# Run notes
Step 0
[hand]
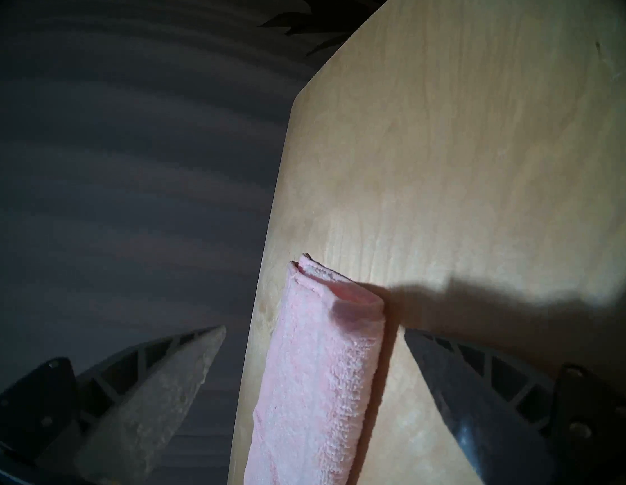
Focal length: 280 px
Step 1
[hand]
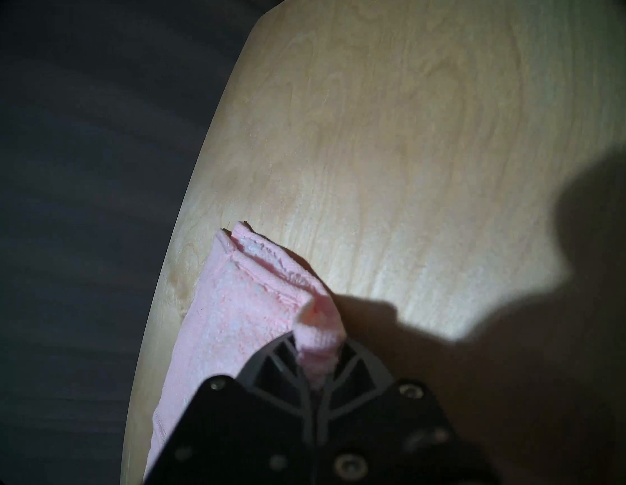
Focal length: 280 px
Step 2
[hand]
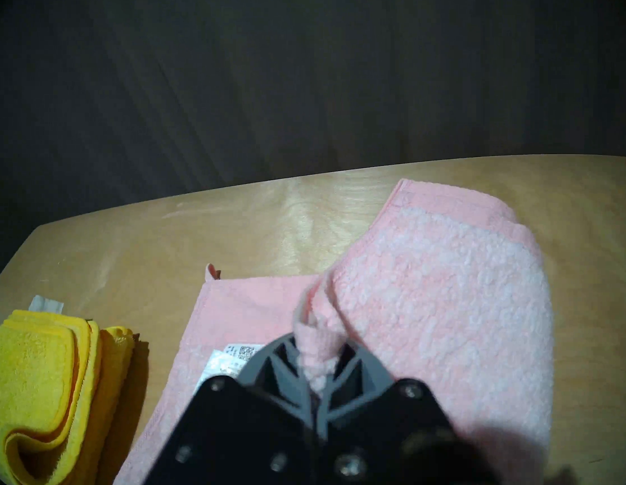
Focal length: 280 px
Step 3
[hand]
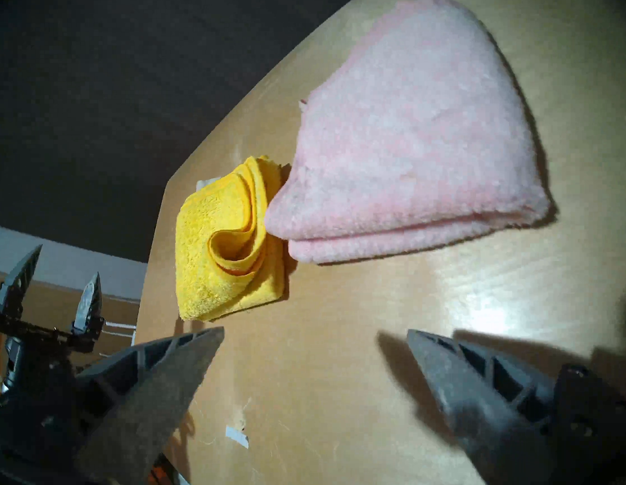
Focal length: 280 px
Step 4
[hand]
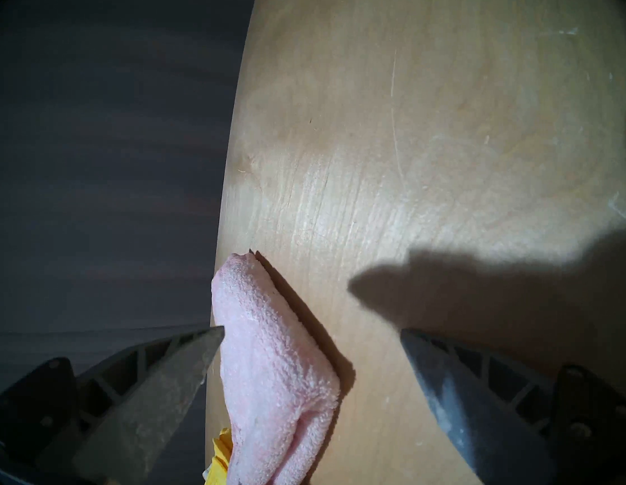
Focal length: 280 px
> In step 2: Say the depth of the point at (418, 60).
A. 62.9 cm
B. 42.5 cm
A
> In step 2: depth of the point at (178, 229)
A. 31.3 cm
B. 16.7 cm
A
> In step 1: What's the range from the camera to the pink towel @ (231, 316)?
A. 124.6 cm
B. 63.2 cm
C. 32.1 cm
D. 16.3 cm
D
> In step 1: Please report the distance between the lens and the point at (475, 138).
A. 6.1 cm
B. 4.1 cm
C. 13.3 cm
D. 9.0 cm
D
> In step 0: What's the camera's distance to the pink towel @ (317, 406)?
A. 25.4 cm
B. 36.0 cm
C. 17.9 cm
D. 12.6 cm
C
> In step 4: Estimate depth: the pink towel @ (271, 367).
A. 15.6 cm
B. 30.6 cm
A
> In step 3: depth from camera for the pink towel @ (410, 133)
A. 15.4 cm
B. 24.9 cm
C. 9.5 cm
A
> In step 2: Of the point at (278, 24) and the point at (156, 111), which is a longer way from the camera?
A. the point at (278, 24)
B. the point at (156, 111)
B
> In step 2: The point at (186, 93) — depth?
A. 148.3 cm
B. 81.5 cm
B
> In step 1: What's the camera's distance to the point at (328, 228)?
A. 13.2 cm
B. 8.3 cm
A
